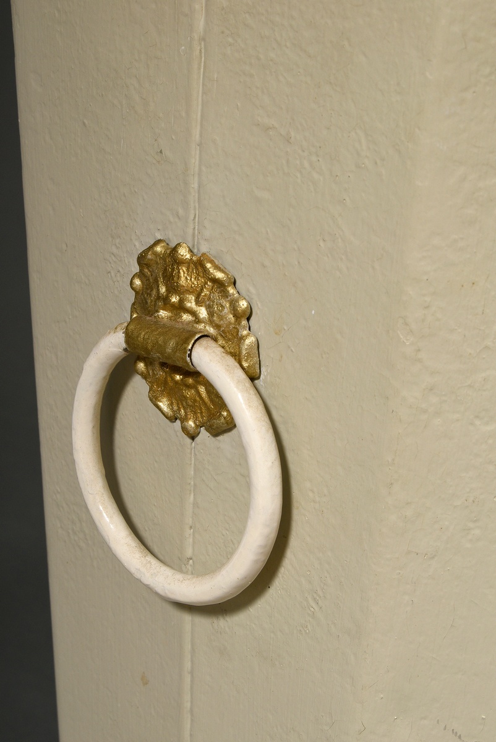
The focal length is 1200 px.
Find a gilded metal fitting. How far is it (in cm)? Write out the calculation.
Position in the image: (176, 329)
Endpoints: (174, 247), (196, 434)
Size in the image = √((196 − 174)² + (434 − 247)²) = 188 px
Real size ≈ 5.3 cm
Distance from the camera = focal length × real size / size in the image = 1200 × 5.3 / 188 = 33.8 cm
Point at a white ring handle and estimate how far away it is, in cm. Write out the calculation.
Position in the image: (257, 470)
Endpoints: (114, 329), (237, 594)
Size in the image = √((237 − 114)² + (594 − 329)²) = 292 px
Real size ≈ 8.0 cm
Distance from the camera = focal length × real size / size in the image = 1200 × 8.0 / 292 = 32.9 cm
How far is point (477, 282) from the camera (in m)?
0.301
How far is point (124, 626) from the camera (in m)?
0.404
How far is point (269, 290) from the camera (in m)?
0.319
